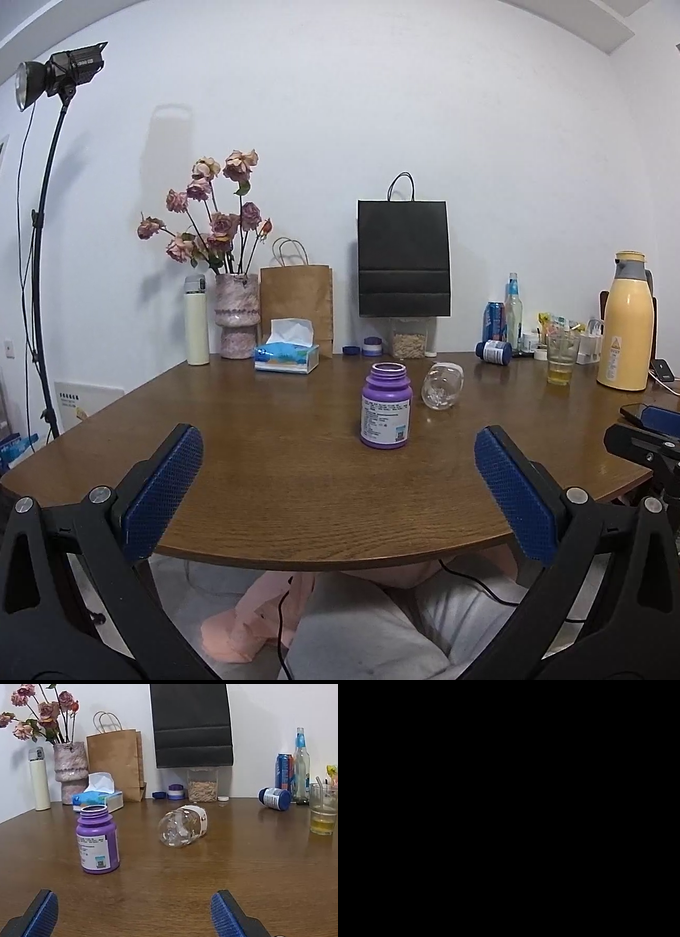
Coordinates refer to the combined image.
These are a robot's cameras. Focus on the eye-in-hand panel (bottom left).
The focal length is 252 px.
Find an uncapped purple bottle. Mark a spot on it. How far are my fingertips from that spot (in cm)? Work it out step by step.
Where the fingertips would meet: pixel (136, 894), depth ≈ 12.9 cm
Uncapped purple bottle: pixel (98, 840), depth ≈ 36.7 cm
Forward = object depth - fingertip depth = 36.7 - 12.9 = 23.8 cm
Right of the fingertips ≈ -5.4 cm
Down from the fingertips ≈ -1.4 cm
Distance = √(forward² + right² + down²) = √(23.8² + (-5.4)² + (-1.4)²) = 24.4 cm
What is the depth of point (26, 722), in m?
0.852
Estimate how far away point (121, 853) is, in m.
0.461
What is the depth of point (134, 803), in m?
0.883
